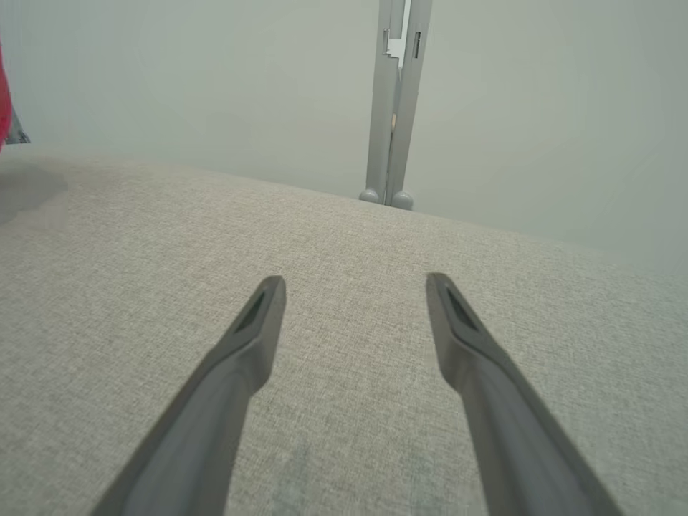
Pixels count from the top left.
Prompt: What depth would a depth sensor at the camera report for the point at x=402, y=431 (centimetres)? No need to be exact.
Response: 16

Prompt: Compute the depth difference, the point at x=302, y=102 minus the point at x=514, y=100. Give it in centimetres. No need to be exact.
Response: 10

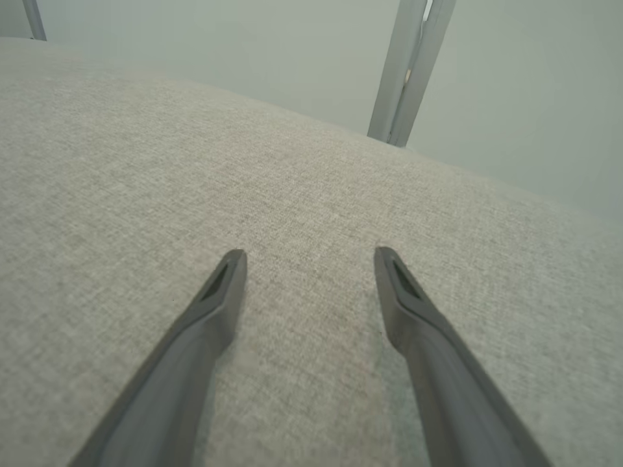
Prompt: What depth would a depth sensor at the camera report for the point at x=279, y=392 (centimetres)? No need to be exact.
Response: 8

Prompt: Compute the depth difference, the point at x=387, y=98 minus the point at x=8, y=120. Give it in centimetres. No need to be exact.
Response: 36

